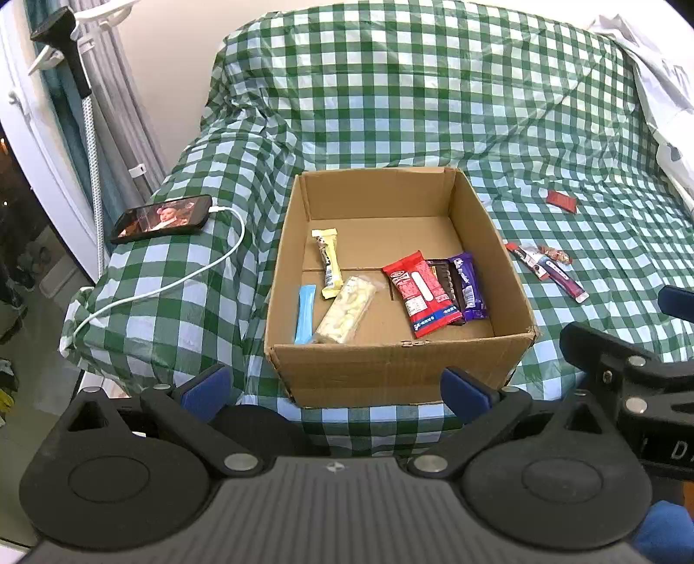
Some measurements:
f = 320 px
What's the straight distance from pixel [335, 41] over to pixel [134, 428], in meters? Leave out the unit. -> 0.817
What is the distance between the camera and pixel [266, 394], in meters? Leave out the unit. -> 0.413
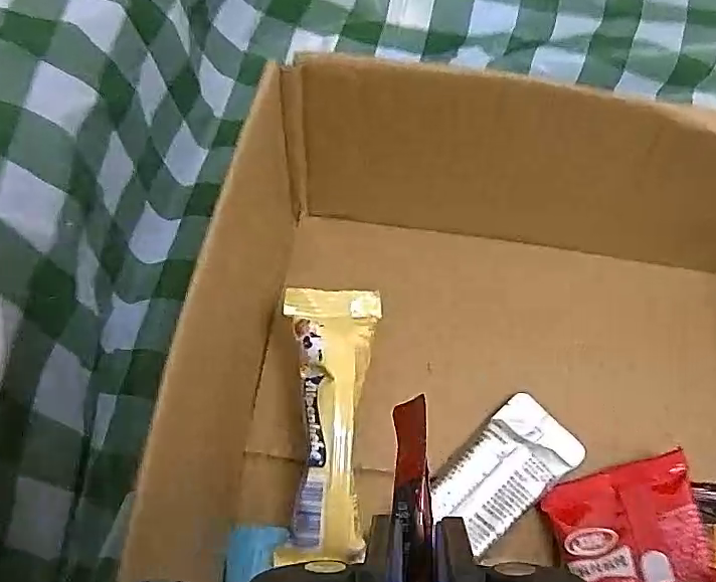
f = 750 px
What's the straight distance from pixel [521, 10] over to pixel [217, 184], in meters? Leave out the unit. -> 0.258
What is the distance between the camera and pixel [23, 447], in meters? Leave out the unit. -> 0.282
